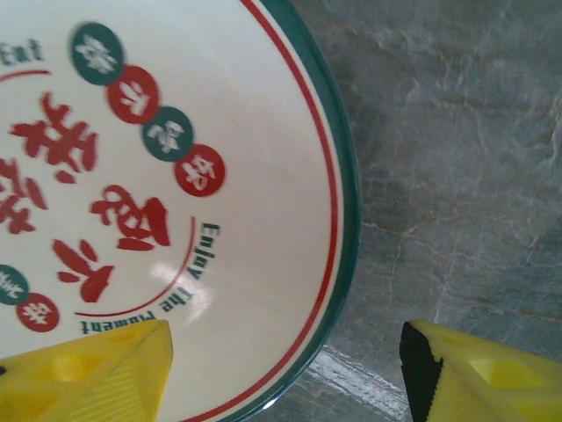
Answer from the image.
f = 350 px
The gripper is lined up with the plate at [178, 175] once it moves 3.3 cm to the left and 3.5 cm up.
Along the tool axis, the plate at [178, 175] sits beyond the tool tip by 3.4 cm.
